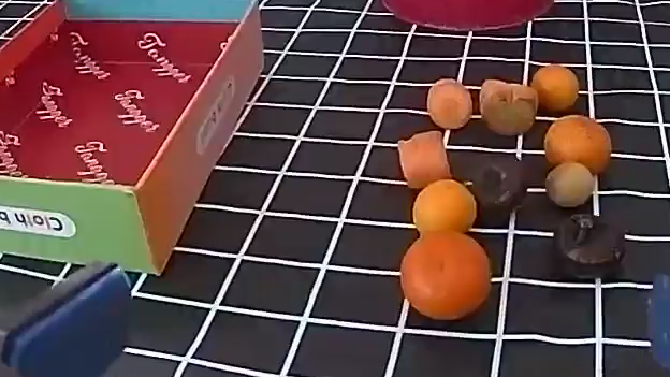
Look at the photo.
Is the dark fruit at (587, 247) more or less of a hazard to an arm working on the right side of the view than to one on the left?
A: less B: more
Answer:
B
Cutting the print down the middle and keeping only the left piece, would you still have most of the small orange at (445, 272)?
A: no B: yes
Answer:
A
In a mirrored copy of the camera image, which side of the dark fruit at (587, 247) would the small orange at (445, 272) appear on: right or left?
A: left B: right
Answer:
B
